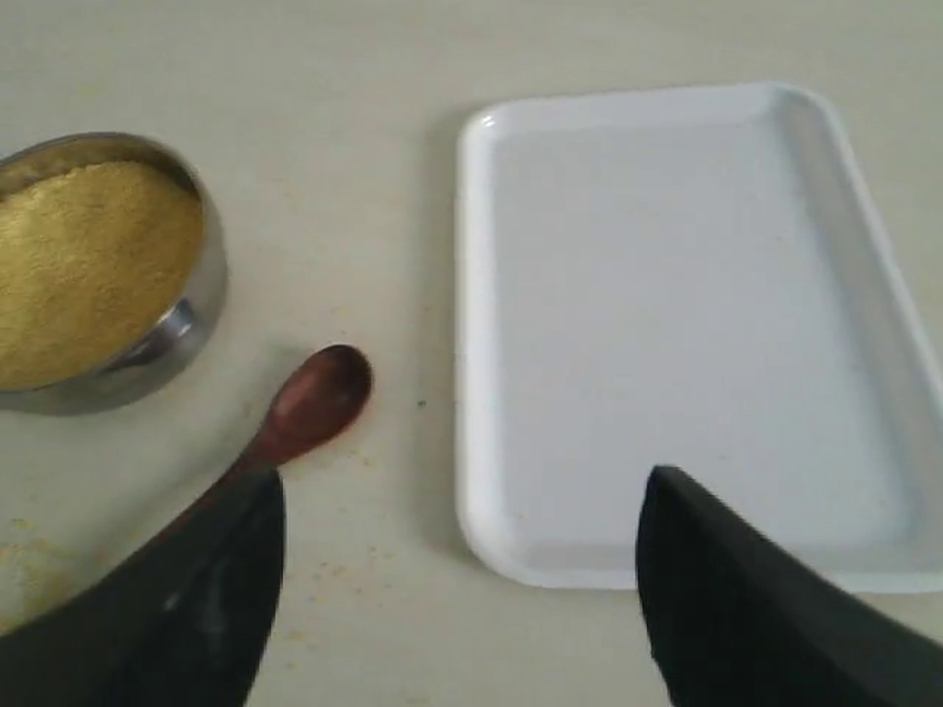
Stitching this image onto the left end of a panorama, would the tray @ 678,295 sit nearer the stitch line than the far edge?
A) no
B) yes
B
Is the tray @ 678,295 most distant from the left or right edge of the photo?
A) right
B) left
B
